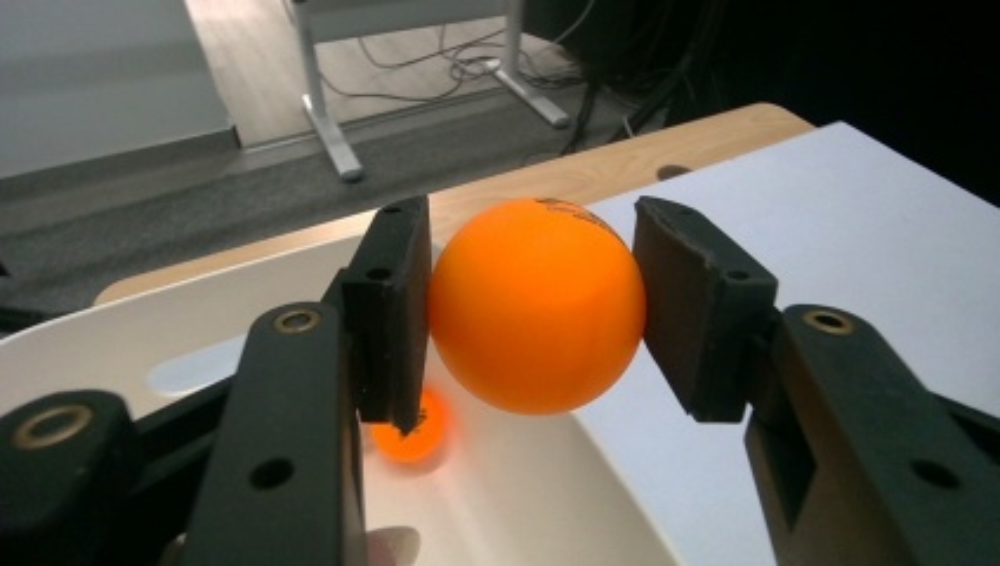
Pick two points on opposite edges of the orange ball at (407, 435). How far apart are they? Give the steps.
Real size ~ 4.2 cm
Endpoints: (383, 452), (445, 409)
Size in pixels = sqrt((445 - 383)**2 + (452 - 409)**2) = 75 px
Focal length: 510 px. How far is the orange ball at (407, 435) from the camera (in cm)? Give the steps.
Distance from the camera = focal length * real size / size in pixels = 510 * 4.2 / 75 = 28.6 cm
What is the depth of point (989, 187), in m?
1.116
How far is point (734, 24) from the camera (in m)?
1.492
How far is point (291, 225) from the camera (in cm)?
144.3
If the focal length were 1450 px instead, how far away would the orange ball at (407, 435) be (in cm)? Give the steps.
Distance from the camera = focal length * real size / size in pixels = 1450 * 4.2 / 75 = 81.2 cm
